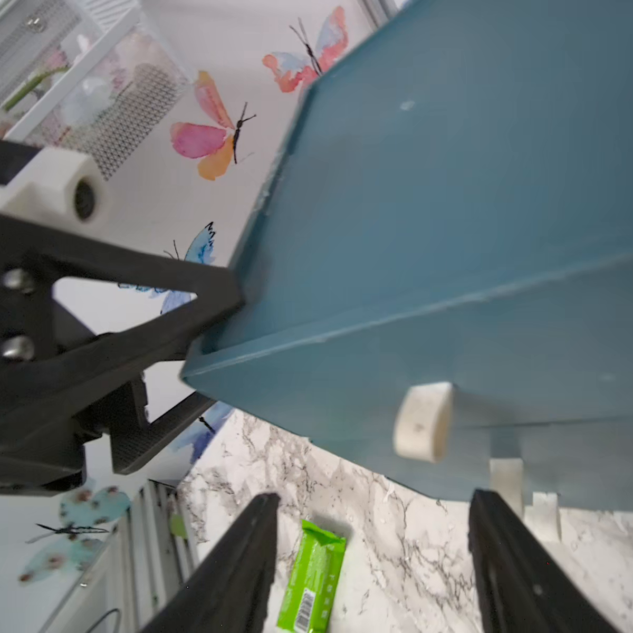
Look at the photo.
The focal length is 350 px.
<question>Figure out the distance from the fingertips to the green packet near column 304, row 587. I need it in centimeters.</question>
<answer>25.9 cm</answer>
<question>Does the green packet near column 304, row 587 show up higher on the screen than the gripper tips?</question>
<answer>no</answer>
